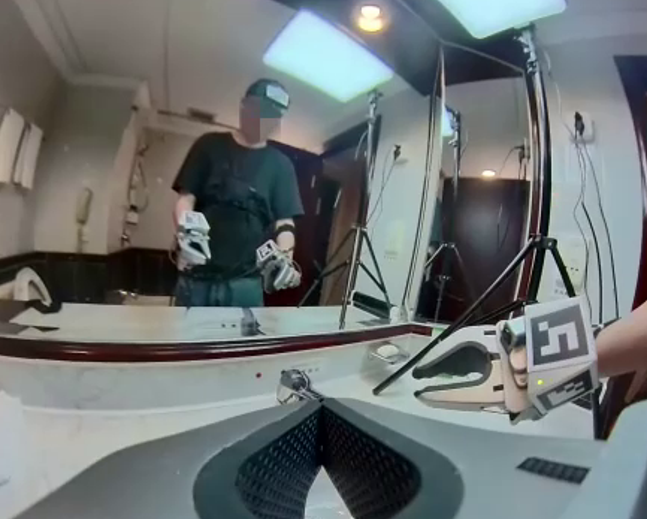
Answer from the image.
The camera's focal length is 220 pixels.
Looking through the camera, the surface at <365, 278> is about 1.20 meters away.
The surface at <510, 247> sits 0.75 meters from the camera.
In the depth comparison of the surface at <109, 299> and the surface at <292, 317>, the closer one is the surface at <292, 317>.
The range from the camera to the surface at <354, 178> is 1.75 meters.
Measured from the camera, the surface at <383, 139> is 1.18 meters away.
Measured from the camera, the surface at <348, 129> is 1.67 meters away.
A string stretched from the surface at <292, 317> to the surface at <365, 278> would measure 0.48 meters.
